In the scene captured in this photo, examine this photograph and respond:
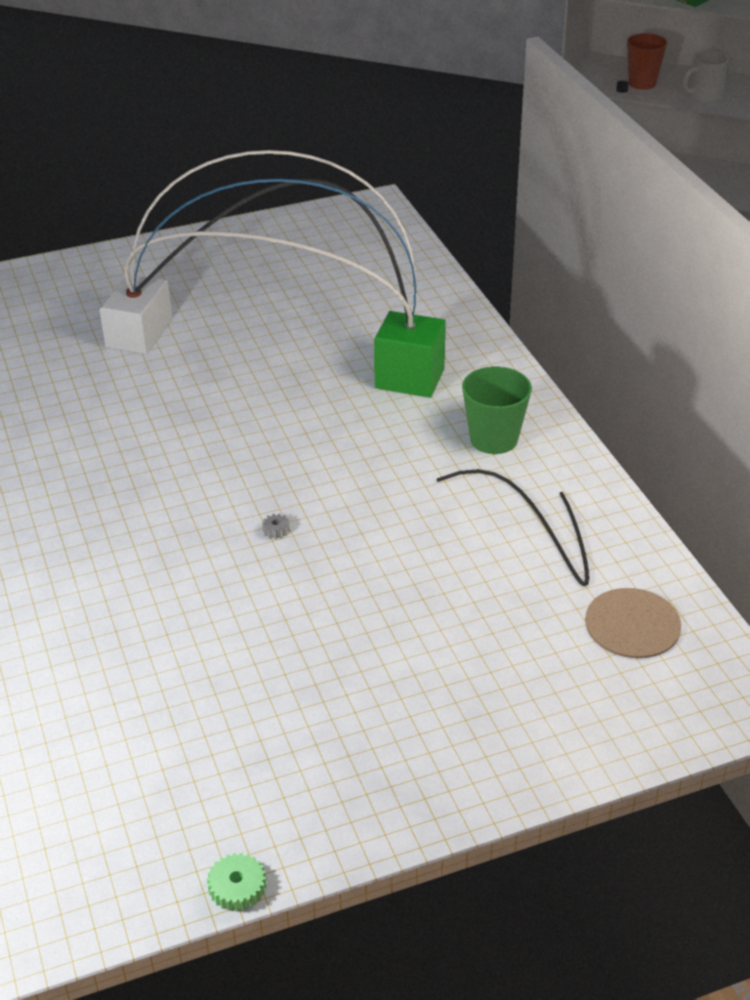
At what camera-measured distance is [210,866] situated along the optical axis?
1.33 metres

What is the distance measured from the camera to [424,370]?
72.55 inches

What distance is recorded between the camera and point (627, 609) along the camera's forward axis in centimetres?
157.1

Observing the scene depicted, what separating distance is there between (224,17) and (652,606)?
10.680ft

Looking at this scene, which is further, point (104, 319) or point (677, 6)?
point (677, 6)

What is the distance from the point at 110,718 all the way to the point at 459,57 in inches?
121.81

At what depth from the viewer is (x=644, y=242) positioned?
6.693 feet

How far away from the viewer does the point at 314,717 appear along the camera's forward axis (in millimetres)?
1466

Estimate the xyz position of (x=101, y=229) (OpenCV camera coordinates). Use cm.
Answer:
(-67.0, -66.0, 352.4)

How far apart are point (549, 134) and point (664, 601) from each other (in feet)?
3.12

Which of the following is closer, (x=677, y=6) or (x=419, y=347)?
(x=419, y=347)

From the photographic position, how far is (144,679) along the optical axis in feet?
4.95

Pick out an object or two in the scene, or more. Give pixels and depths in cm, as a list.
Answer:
- coaster [633, 623]: 155.5 cm
- cup [495, 421]: 173.7 cm

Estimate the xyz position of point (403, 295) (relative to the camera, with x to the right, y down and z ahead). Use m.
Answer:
(0.037, -0.260, 1.832)

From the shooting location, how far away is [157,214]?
3.58m

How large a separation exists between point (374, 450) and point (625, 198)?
582 mm

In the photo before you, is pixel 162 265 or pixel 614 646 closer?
pixel 614 646

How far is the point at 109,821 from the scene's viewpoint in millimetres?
1371
